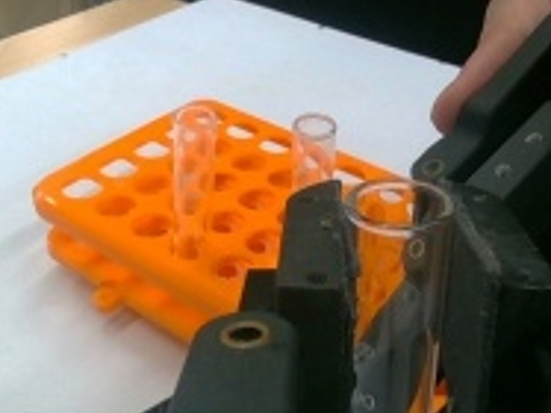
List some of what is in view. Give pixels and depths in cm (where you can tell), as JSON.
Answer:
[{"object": "upright clear tube", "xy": [393, 302]}, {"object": "orange rack", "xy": [142, 219], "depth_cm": 28.6}]

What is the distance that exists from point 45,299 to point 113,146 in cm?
8.2

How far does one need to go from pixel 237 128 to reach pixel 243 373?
0.973ft

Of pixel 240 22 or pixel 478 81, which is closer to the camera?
pixel 478 81

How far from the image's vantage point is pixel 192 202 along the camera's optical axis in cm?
25.1

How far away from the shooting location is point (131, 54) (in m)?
0.54

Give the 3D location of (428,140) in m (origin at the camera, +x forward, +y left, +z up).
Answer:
(0.440, -0.107, 0.046)

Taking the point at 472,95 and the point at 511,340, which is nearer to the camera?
the point at 511,340

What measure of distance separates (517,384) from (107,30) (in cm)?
60.6

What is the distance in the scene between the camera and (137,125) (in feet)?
1.46

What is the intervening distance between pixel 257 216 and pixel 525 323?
21.7 cm

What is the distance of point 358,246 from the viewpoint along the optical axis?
89 millimetres

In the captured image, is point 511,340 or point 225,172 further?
point 225,172

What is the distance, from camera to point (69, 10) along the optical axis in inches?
74.49

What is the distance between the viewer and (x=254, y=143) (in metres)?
0.34

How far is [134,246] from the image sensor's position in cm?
27.0

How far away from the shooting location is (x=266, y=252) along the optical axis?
0.27 metres

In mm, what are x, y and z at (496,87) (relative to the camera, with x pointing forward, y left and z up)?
(144, -51, 27)
